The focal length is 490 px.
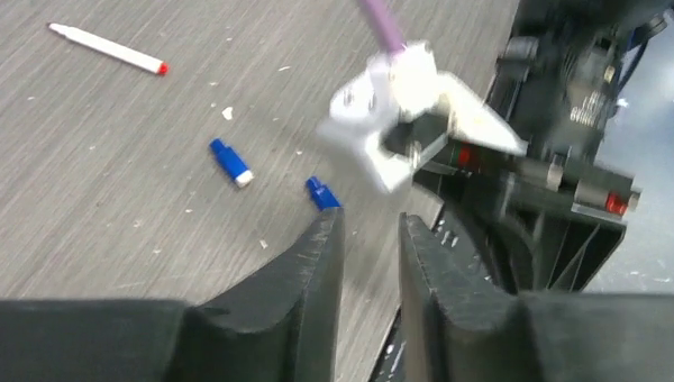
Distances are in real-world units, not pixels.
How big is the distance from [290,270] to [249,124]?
0.304m

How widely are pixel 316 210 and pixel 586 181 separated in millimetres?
217

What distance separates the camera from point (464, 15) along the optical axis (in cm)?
49.5

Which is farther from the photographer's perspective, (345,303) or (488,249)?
(345,303)

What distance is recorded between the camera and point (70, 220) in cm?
33.0

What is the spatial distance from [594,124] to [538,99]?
0.028 m

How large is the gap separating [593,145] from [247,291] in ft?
0.614

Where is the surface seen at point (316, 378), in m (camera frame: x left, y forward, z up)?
(0.004, 0.099, -0.037)

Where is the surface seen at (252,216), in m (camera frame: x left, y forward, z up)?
(0.062, 0.366, -0.018)

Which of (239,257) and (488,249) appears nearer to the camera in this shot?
(488,249)

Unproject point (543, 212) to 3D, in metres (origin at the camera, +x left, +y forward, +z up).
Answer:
(-0.091, 0.208, -0.010)

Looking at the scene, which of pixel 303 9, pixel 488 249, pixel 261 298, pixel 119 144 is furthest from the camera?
pixel 303 9

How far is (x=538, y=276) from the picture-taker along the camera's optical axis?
0.234m

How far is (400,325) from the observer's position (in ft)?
1.231

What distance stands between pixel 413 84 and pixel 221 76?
261 mm

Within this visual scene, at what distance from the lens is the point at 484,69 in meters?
0.479

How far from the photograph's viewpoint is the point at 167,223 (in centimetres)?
34.7

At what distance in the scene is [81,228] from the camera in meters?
0.330

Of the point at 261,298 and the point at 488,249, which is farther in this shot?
the point at 488,249

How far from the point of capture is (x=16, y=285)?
1.020 feet

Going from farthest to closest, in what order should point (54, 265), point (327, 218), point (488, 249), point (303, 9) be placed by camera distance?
point (303, 9), point (54, 265), point (488, 249), point (327, 218)

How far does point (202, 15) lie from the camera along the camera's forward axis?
402 millimetres

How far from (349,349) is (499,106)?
0.213m
